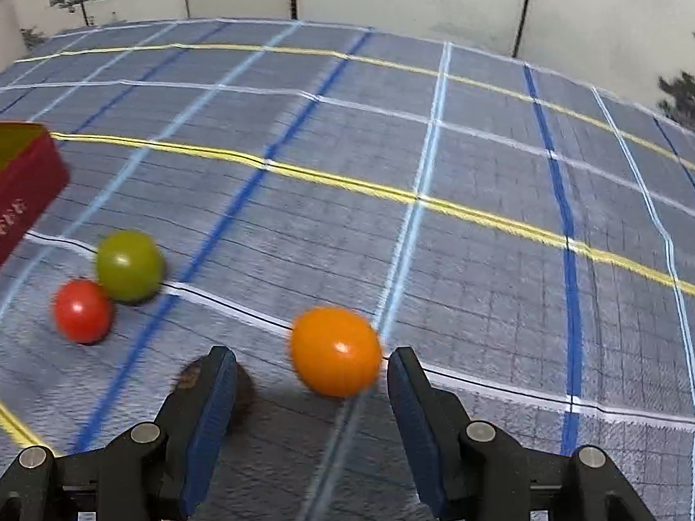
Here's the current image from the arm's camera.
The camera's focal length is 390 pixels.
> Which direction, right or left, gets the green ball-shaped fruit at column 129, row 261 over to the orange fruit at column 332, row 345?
Right.
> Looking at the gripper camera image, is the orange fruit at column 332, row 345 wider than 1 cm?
Yes.
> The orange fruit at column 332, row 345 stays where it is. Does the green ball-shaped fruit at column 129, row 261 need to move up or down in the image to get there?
Down.
